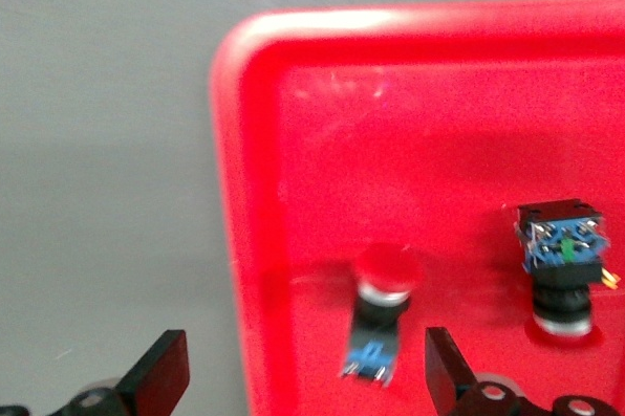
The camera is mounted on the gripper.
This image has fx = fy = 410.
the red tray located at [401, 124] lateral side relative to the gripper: right
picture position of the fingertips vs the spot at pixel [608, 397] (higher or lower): higher
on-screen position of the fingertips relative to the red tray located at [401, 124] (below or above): below
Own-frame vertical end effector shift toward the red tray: up
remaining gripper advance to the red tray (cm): 7
